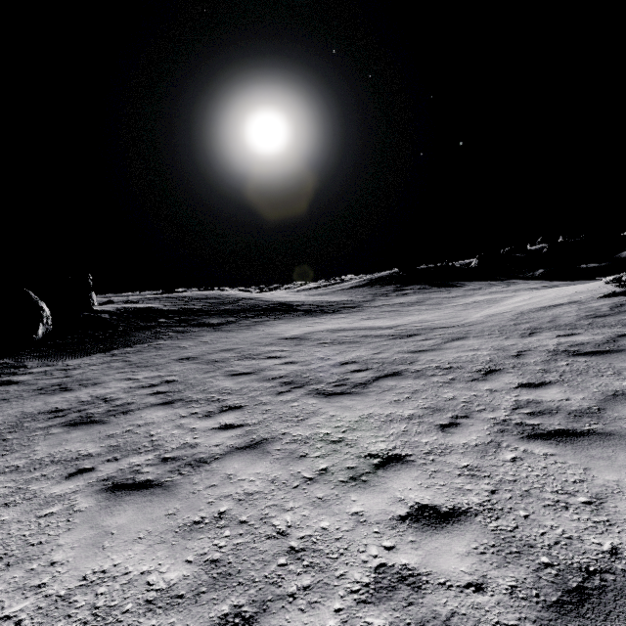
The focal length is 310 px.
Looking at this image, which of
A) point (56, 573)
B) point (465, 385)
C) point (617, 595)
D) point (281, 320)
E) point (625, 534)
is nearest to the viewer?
point (617, 595)

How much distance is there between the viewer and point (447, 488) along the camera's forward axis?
3.42 meters

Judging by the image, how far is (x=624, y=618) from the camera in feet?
6.48

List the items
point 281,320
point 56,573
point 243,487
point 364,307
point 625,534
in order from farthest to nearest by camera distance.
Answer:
point 364,307 > point 281,320 > point 243,487 > point 56,573 > point 625,534

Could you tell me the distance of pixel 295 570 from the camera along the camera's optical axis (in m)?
2.65

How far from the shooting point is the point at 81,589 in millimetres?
2744

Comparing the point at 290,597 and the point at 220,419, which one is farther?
the point at 220,419

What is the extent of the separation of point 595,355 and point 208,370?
10.7 meters

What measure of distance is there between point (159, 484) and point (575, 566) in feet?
14.9

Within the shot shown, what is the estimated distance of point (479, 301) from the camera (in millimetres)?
19609

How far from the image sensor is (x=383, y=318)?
18.2 meters

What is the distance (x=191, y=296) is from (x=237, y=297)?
4.95 m

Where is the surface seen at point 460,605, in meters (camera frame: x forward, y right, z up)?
(2.19, 1.03, -2.05)

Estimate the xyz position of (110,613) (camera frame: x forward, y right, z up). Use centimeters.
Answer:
(248, -161, -238)

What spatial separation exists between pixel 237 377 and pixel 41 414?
5.14 meters

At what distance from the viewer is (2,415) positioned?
28.4ft

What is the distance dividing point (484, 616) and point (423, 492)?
4.32 feet

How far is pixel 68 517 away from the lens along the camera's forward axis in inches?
150

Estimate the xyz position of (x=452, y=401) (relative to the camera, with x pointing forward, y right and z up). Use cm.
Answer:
(580, 258, -164)

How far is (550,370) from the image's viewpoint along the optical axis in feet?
21.1

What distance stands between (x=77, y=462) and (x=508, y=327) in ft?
40.8

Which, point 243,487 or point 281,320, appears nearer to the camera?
point 243,487
